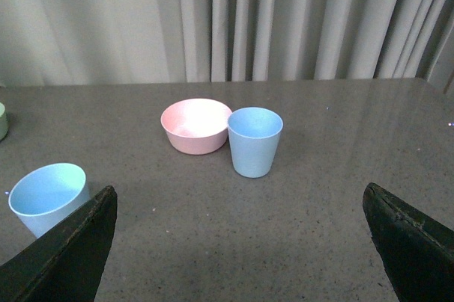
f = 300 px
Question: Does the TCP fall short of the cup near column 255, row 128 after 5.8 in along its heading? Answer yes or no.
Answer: Yes.

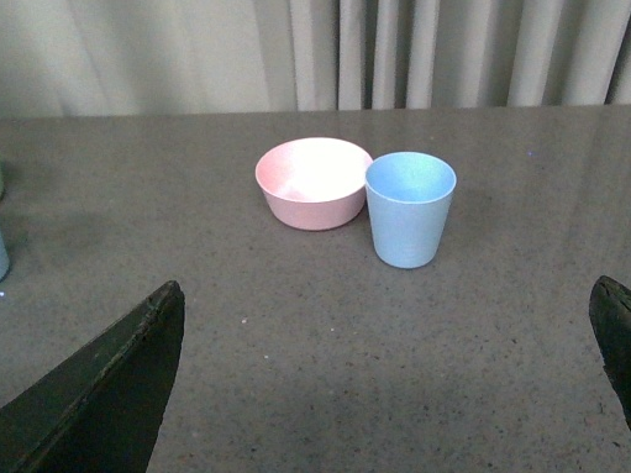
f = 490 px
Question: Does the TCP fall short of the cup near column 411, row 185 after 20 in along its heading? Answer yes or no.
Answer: No.

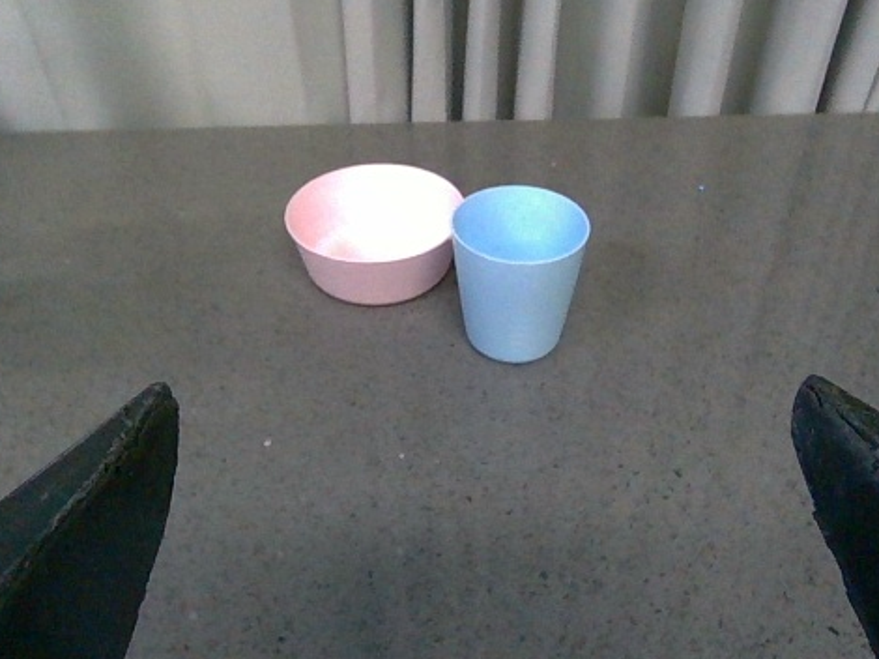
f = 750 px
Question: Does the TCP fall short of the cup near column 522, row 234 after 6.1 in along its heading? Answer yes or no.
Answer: Yes.

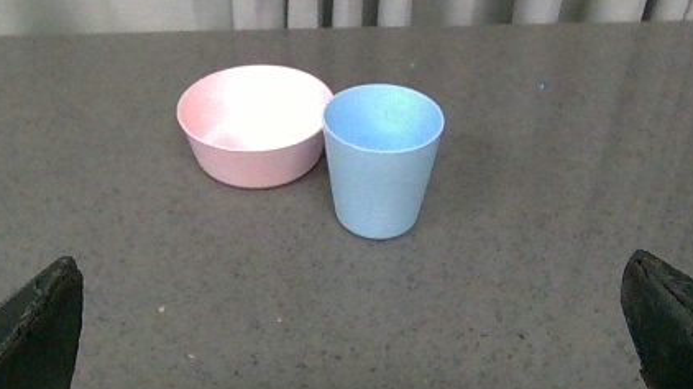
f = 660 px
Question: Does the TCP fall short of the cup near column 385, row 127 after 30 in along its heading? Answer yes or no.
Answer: No.

